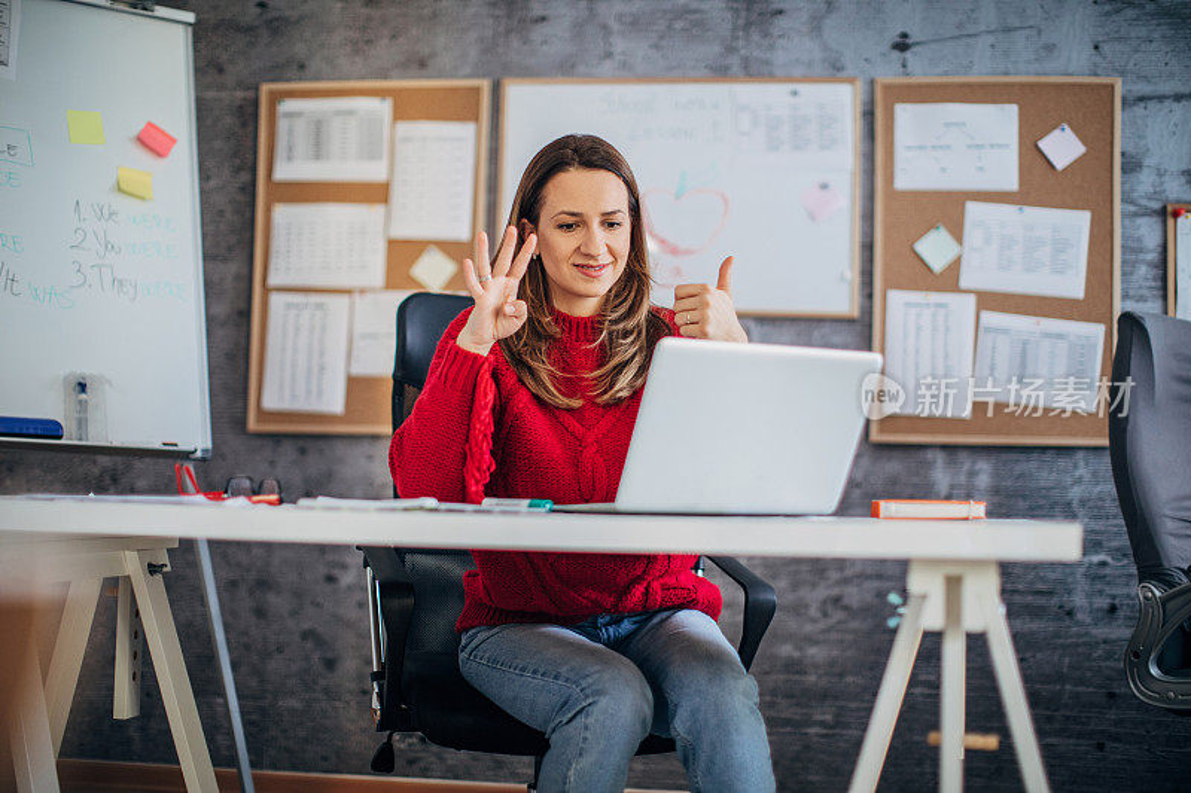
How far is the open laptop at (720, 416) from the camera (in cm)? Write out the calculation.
Endpoints: (560, 508), (881, 358)
Actual size ~ 34.5 cm
Apparent size = sqrt((881 - 560)**2 + (508 - 358)**2) = 354 px
Focal length ~ 920 px
Distance from the camera = focal length * actual size / apparent size = 920 * 34.5 / 354 = 89.7 cm
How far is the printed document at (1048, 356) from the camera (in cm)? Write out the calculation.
Endpoints: (975, 355), (1101, 369)
Actual size ~ 30.6 cm
Apparent size = sqrt((1101 - 975)**2 + (369 - 355)**2) = 127 px
Distance from the camera = focal length * actual size / apparent size = 920 * 30.6 / 127 = 221.7 cm
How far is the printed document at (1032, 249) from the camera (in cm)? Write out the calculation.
Endpoints: (961, 245), (1087, 255)
Actual size ~ 30.7 cm
Apparent size = sqrt((1087 - 961)**2 + (255 - 245)**2) = 126 px
Distance from the camera = focal length * actual size / apparent size = 920 * 30.7 / 126 = 224.2 cm
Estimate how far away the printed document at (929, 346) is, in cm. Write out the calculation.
Endpoints: (929, 291), (929, 417)
Actual size ~ 30.4 cm
Apparent size = 417 - 291 = 126 px
Distance from the camera = focal length * actual size / apparent size = 920 * 30.4 / 126 = 222.0 cm
